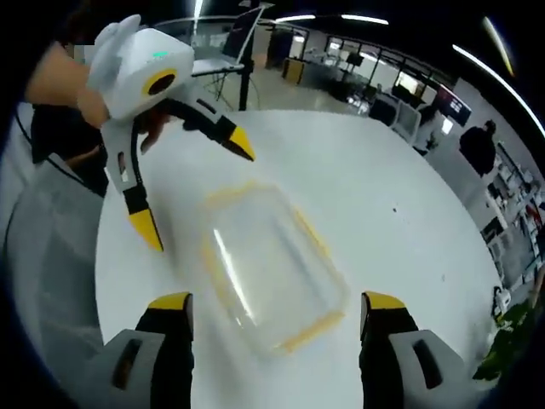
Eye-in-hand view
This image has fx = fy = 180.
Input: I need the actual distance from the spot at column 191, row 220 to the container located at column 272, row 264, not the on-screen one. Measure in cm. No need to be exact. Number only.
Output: 14
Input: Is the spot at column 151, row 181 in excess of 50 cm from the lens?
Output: Nope
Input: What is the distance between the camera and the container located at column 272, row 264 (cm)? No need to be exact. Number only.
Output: 23
